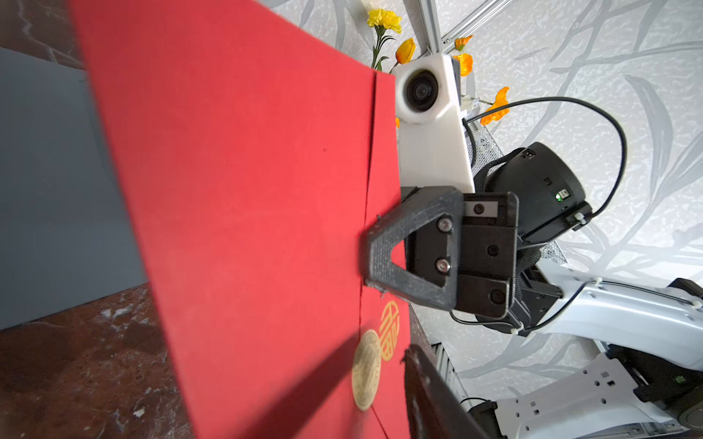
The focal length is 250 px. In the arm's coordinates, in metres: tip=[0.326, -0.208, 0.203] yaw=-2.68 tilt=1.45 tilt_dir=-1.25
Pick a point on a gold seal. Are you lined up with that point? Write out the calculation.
Gold seal: at (367, 355)
Where the gripper would land if it went straight down: (350, 357)
Offset right in the picture ~ 0.005 m
Offset up in the picture ~ 0.001 m
Picture right, in the arm's axes = (cos(yaw), sin(yaw)) = (cos(-2.68), sin(-2.68)) = (-0.895, -0.445)
Picture up, in the arm's axes = (-sin(yaw), cos(yaw)) = (0.445, -0.895)
Move = offset right * picture right + offset up * picture up = 0.005 * (-0.895, -0.445) + 0.001 * (0.445, -0.895) = (-0.004, -0.003) m
New position = tip + move = (0.326, -0.208) + (-0.004, -0.003) = (0.322, -0.211) m
Length of the move = sqrt((-0.004)**2 + (-0.003)**2) = 0.005 m
Lined up (within 0.02 m)? 0.005 < 0.02, so yes
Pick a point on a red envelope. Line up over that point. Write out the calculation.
Red envelope: at (250, 127)
Where the gripper would land if it went straight down: (350, 357)
Offset right in the picture ~ -0.076 m
Offset up in the picture ~ 0.004 m
Picture right, in the arm's axes = (cos(yaw), sin(yaw)) = (cos(-2.68), sin(-2.68)) = (-0.895, -0.445)
Picture up, in the arm's axes = (-sin(yaw), cos(yaw)) = (0.445, -0.895)
Move = offset right * picture right + offset up * picture up = -0.076 * (-0.895, -0.445) + 0.004 * (0.445, -0.895) = (0.070, 0.030) m
New position = tip + move = (0.326, -0.208) + (0.070, 0.030) = (0.396, -0.178) m
Length of the move = sqrt(0.070**2 + 0.030**2) = 0.076 m
Lined up before moving (within 0.02 m)? 0.076 >= 0.02, so no
